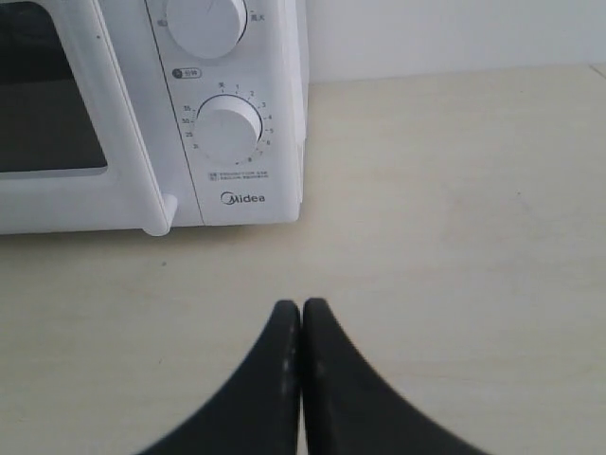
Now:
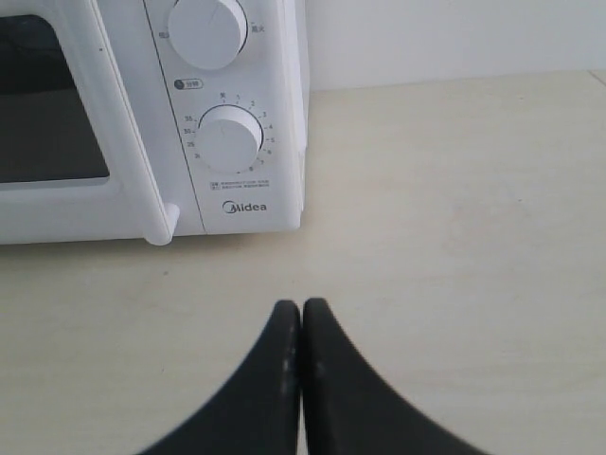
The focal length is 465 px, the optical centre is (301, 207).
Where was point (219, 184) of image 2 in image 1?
[217, 175]
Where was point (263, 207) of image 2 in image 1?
[262, 198]
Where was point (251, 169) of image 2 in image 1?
[250, 159]
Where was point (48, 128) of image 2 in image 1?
[45, 117]
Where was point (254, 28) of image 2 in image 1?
[253, 17]
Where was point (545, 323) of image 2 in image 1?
[543, 317]
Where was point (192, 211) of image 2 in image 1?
[190, 202]
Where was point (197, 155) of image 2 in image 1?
[195, 146]
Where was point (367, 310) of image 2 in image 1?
[365, 302]
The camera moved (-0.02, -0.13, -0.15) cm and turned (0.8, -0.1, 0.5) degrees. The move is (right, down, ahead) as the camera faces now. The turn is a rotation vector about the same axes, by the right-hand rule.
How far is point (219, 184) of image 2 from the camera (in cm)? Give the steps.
Same point in image 1: (217, 175)
Lens distortion: small
Corrected for the turn = (217, 175) rotated by (-0.8, 0.1, -0.5) degrees = (218, 182)
Shift in y = 182 - 184 = -2 px, too small to triangulate
Depth ≈ 36.6 cm
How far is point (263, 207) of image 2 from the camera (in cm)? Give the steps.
Same point in image 1: (262, 198)
Lens distortion: small
Corrected for the turn = (262, 198) rotated by (-0.8, 0.1, -0.5) degrees = (263, 205)
Shift in y = 205 - 207 = -2 px, too small to triangulate
Depth ≈ 37.8 cm
